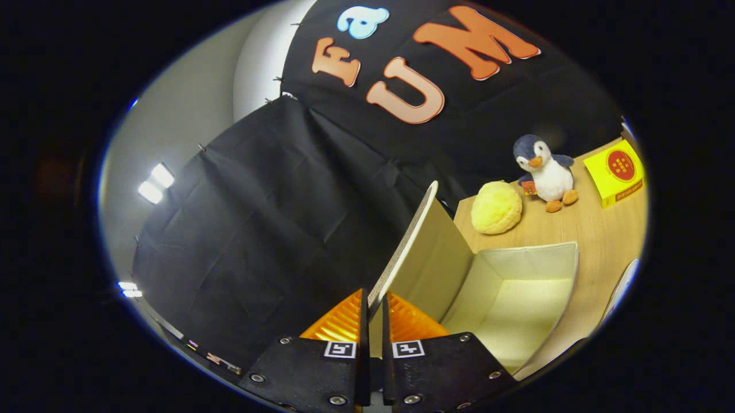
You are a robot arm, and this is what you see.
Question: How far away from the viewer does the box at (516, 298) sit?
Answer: roughly 0.266 m

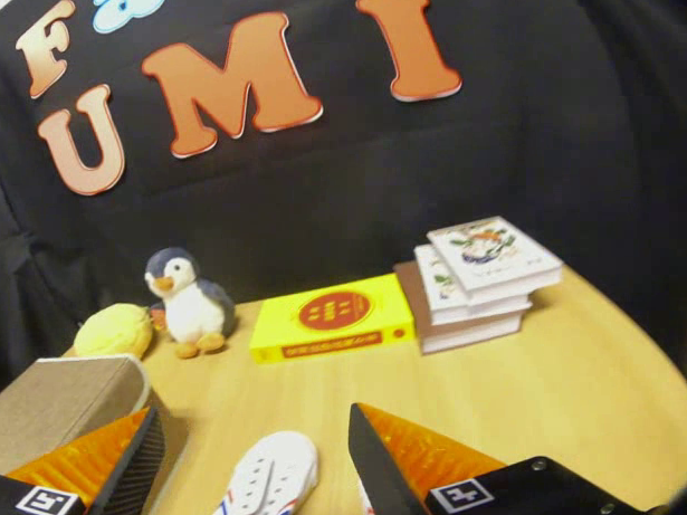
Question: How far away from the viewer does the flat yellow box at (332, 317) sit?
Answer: roughly 0.608 m

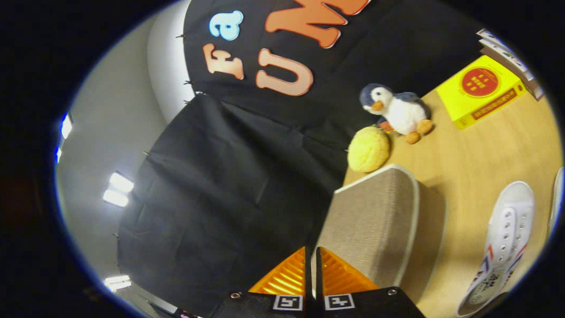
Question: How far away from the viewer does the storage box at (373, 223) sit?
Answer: roughly 0.202 m

